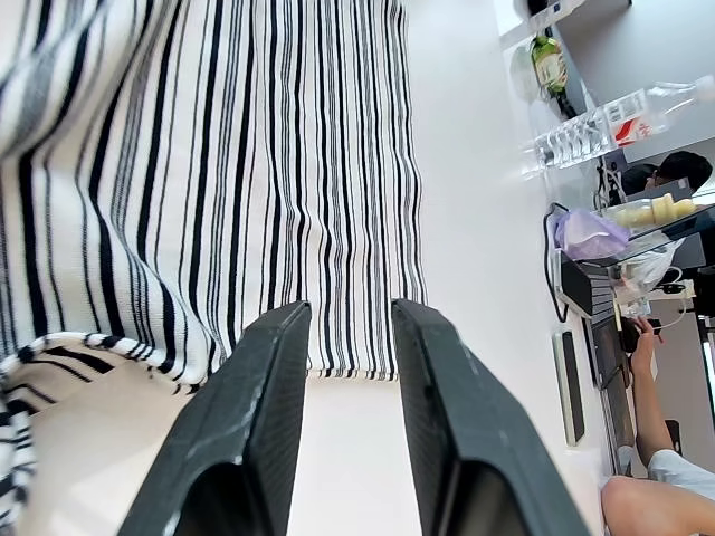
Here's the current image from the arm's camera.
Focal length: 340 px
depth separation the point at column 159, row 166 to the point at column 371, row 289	8.4 centimetres
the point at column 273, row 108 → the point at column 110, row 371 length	14.9 centimetres
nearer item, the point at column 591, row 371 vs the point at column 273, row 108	The point at column 273, row 108
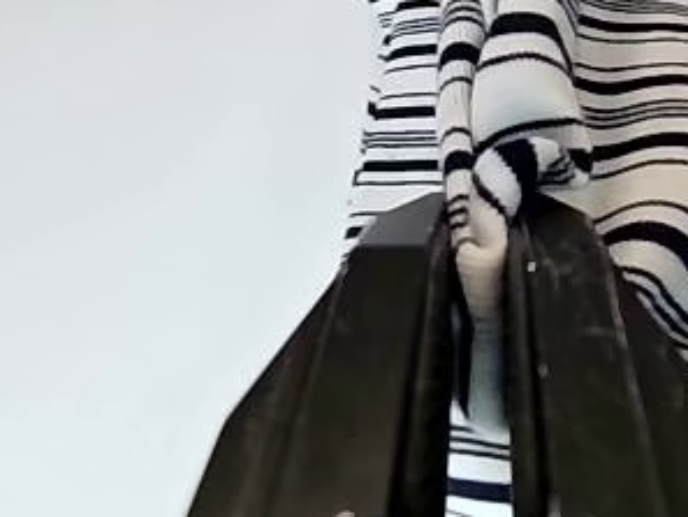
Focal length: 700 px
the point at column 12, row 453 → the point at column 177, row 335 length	5.7 centimetres
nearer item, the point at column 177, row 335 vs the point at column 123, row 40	The point at column 177, row 335
